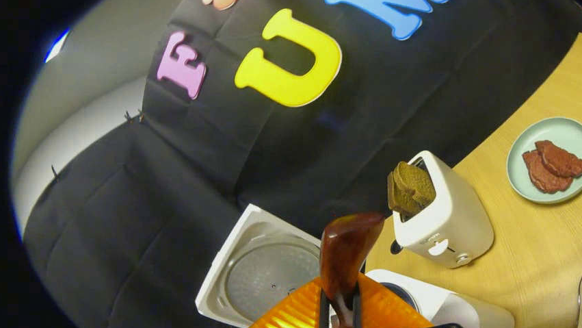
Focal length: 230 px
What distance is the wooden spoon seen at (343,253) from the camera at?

about 3.3 in

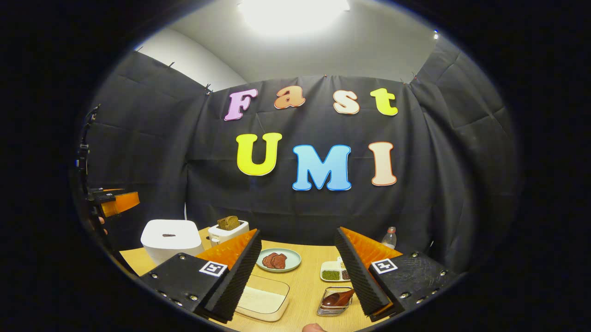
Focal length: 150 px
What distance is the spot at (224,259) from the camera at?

about 3.0 in

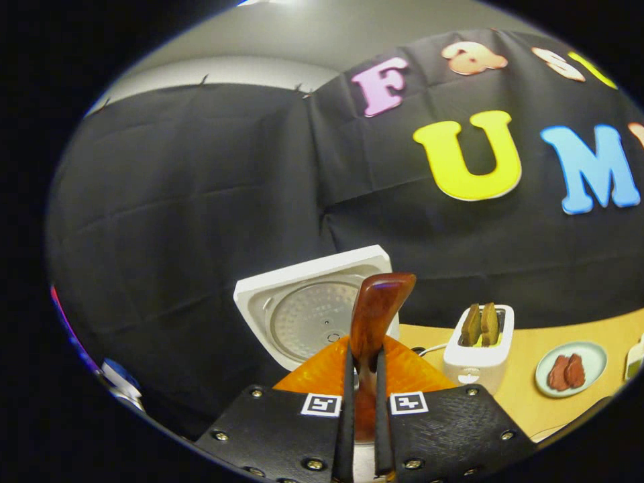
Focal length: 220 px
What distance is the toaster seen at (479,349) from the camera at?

about 9.9 in

